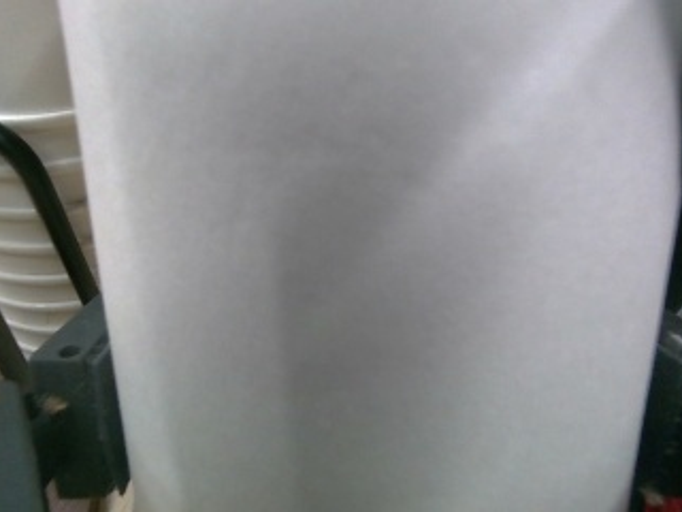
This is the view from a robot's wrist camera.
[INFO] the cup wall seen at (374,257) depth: 5 cm.
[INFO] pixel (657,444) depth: 7 cm.
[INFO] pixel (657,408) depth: 7 cm.
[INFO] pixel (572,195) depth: 5 cm.
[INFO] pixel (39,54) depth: 10 cm.
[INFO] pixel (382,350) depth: 5 cm.
